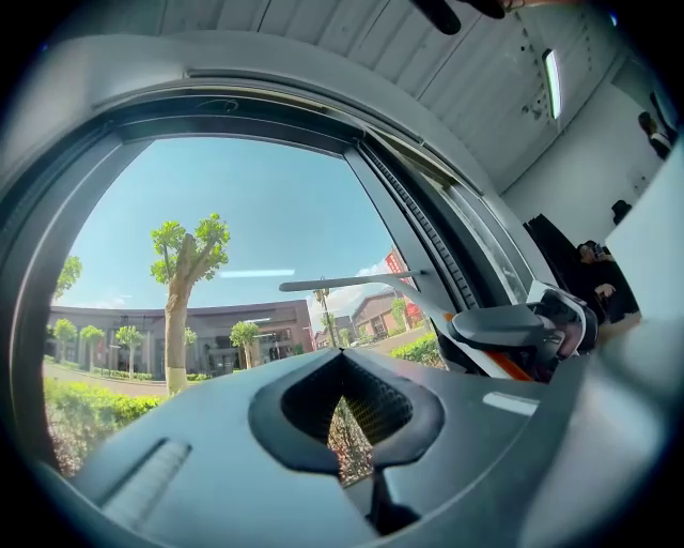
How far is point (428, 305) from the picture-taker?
0.446ft

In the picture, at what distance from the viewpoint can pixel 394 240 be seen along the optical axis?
32.1 cm

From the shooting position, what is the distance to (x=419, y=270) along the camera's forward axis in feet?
0.898

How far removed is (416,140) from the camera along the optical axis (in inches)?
41.03

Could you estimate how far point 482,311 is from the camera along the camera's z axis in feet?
0.310

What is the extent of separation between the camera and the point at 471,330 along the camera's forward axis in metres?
0.087

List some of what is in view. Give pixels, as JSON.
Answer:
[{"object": "squeegee blade", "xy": [346, 282]}]
